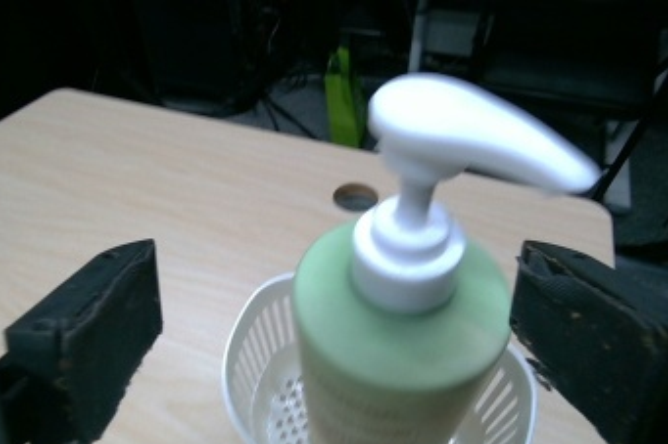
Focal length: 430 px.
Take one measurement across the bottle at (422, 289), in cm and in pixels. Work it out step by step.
Real size ≈ 7.2 cm
Edge pixels: (324, 237), (508, 336)
Apparent size = √((508 - 324)² + (336 - 237)²) = 209 px
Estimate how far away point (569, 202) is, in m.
0.450
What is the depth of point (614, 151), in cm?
139.6
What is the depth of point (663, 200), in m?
1.316
